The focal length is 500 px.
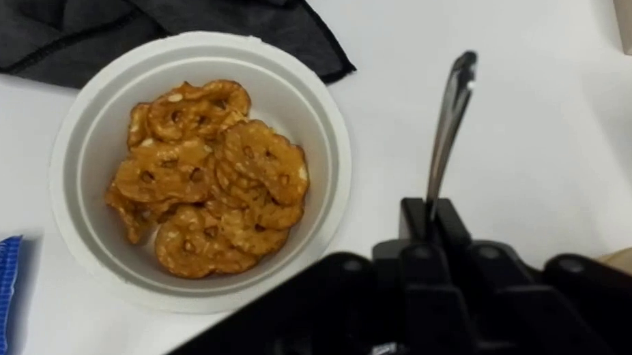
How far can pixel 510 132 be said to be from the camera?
345 millimetres

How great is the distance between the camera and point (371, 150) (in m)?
0.34

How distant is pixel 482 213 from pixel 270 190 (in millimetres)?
144

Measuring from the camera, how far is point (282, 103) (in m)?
0.30

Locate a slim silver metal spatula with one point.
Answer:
(448,122)

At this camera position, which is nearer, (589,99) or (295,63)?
(295,63)

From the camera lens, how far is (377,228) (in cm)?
32.0

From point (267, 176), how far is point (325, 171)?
0.03 metres

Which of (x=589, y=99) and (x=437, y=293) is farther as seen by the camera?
(x=589, y=99)

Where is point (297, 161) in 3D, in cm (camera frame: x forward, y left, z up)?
(30.1, 1.1, 1.0)

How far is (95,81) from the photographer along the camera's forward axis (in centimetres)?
27.1

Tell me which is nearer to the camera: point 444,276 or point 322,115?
point 444,276

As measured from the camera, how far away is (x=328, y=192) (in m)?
0.27

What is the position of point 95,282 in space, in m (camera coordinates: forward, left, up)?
(0.300, 0.130, -0.062)

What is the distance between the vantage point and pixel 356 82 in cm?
35.0

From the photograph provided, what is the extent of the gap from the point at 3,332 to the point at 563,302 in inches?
11.26

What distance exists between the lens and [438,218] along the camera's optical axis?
15.0 cm

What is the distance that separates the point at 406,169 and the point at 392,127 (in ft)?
0.10
